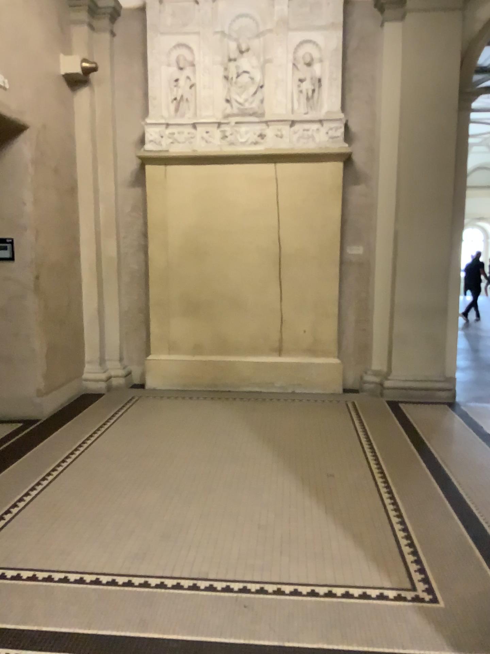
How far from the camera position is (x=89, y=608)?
7.85 feet

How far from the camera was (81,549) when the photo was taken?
285 centimetres

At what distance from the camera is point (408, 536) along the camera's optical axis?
2.96m

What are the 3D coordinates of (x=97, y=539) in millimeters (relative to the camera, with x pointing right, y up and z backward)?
(-808, -1203, -2949)

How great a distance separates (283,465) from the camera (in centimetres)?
398

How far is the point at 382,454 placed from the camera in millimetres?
4137

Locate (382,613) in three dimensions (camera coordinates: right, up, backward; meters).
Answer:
(0.61, -1.29, -2.36)

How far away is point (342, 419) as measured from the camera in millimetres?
4996

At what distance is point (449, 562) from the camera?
2.74m

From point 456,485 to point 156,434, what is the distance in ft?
7.92

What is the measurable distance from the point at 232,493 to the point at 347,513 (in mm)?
756

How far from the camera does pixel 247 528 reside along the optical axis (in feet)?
10.1

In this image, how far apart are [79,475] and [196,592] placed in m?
1.59

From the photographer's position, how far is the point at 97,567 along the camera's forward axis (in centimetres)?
269

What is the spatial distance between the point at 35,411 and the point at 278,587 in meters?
3.23

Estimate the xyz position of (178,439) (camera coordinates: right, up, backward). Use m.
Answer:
(-0.55, -1.00, -4.51)
